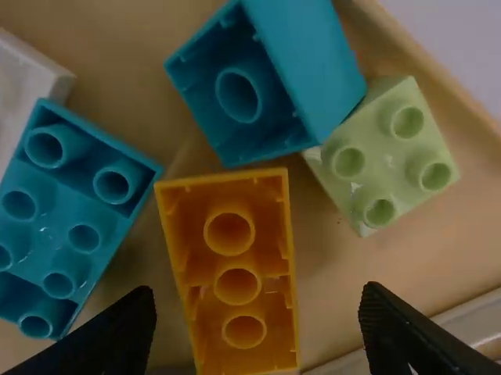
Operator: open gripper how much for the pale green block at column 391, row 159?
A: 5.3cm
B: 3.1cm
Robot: B
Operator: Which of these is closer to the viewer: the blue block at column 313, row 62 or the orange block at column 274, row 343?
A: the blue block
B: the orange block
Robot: A
